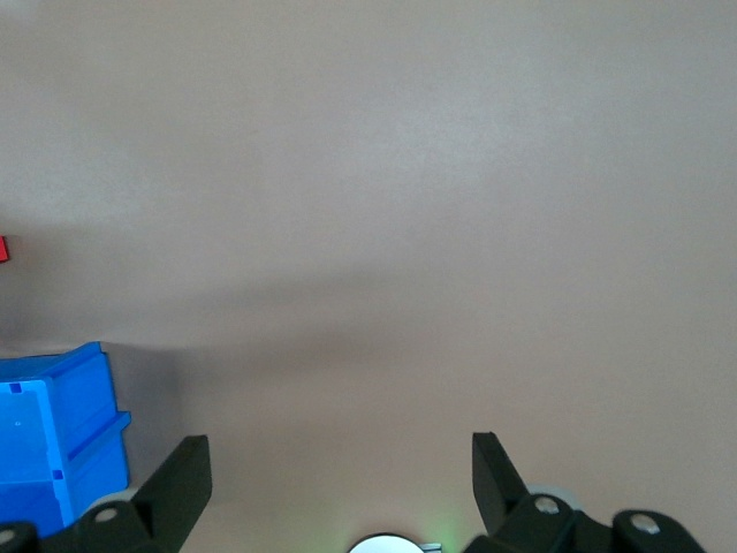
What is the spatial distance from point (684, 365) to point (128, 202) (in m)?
0.848

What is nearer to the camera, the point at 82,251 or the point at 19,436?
the point at 82,251

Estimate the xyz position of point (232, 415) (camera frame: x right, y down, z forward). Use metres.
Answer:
(-0.217, 0.214, 0.693)

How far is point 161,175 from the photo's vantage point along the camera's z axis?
0.628m

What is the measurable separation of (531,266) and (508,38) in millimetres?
307

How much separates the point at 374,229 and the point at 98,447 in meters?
0.494

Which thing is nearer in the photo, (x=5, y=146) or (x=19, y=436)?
(x=5, y=146)

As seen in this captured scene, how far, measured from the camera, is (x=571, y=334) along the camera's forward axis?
0.651 meters

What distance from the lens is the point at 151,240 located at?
0.646m

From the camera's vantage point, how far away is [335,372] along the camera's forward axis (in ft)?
2.212

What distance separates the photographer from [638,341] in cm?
64.9

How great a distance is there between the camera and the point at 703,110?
23.18 inches

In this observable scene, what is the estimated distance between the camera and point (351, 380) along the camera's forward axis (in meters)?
0.676

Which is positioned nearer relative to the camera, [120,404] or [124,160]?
[124,160]

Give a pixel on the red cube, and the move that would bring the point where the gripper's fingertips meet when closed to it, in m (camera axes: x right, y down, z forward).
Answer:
[2, 248], offset (-0.527, -0.104, 0.481)

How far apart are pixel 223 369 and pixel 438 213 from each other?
0.397 meters

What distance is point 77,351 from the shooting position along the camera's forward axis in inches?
25.27

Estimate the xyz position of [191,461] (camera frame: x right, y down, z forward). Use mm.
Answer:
(-54, 55, 133)
